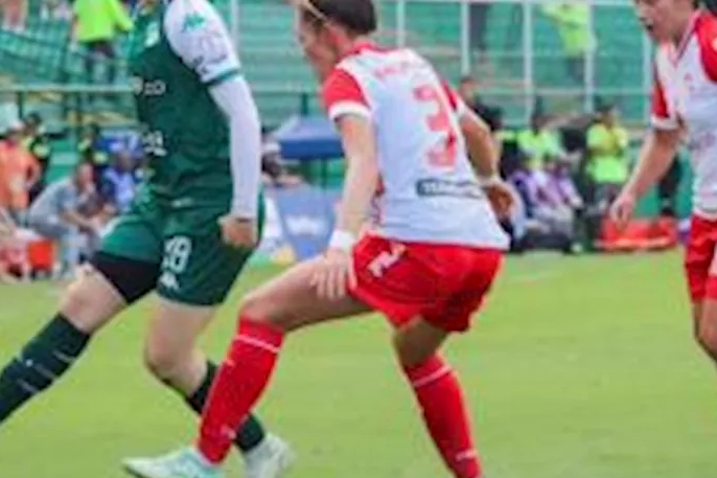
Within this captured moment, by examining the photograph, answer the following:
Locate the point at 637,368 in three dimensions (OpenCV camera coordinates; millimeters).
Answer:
(1715, 798, 23449)

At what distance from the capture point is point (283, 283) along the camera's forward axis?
14.2 m

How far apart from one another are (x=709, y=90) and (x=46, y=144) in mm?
26586

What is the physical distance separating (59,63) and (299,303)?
32.2 metres

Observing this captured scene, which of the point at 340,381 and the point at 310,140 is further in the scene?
the point at 310,140

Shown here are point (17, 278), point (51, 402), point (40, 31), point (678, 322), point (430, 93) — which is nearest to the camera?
point (430, 93)

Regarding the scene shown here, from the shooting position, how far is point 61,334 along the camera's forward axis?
48.8 feet

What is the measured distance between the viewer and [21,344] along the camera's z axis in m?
27.1

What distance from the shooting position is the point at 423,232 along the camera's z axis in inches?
549

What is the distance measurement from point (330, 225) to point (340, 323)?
1124 centimetres

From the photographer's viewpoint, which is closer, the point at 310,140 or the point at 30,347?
the point at 30,347

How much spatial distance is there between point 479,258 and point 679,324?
1452 centimetres

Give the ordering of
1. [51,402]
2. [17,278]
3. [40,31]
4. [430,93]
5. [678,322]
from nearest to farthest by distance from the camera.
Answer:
[430,93] < [51,402] < [678,322] < [17,278] < [40,31]

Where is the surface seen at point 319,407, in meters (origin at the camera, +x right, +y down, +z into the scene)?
(-0.21, 0.91, 20.68)

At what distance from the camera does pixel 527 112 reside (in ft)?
155

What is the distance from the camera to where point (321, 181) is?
43.9m

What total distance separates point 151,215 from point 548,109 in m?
32.8

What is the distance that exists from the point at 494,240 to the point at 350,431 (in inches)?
193

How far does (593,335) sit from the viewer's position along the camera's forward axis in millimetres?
27354

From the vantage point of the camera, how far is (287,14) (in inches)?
1771

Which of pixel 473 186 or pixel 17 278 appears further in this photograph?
pixel 17 278

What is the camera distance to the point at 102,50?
45546 millimetres

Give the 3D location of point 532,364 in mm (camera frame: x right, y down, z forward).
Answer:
(1104, 795, 24149)
